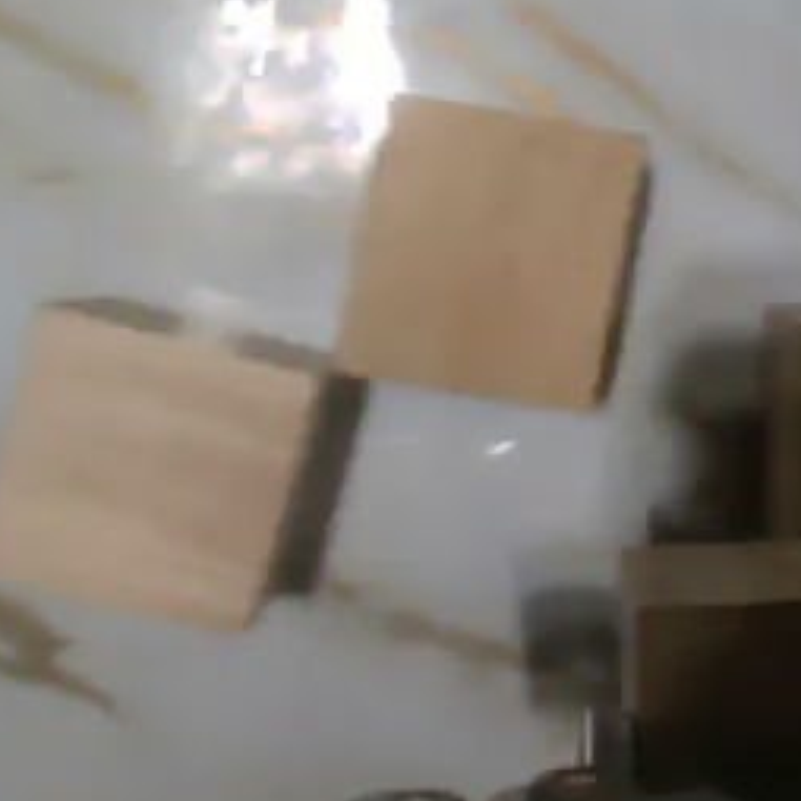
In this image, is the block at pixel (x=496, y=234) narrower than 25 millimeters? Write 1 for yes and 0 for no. 0
